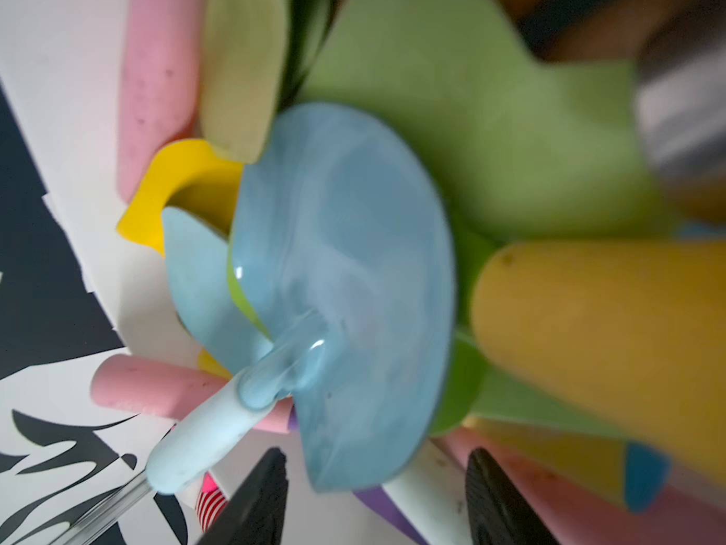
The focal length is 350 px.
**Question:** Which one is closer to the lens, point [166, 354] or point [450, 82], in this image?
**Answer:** Point [450, 82] sits closer.

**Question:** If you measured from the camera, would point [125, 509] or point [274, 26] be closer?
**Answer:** Going with point [274, 26].

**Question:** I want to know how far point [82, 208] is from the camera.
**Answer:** The depth is 0.158 metres.

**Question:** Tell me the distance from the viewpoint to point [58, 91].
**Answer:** About 0.121 metres from the camera.

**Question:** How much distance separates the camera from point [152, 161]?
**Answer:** It's roughly 0.118 metres from the lens.

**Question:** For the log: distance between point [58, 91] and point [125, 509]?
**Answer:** About 0.775 metres.

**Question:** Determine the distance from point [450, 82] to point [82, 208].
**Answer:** Somewhere around 0.173 metres.

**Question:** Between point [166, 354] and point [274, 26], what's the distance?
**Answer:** Approximately 0.183 metres.

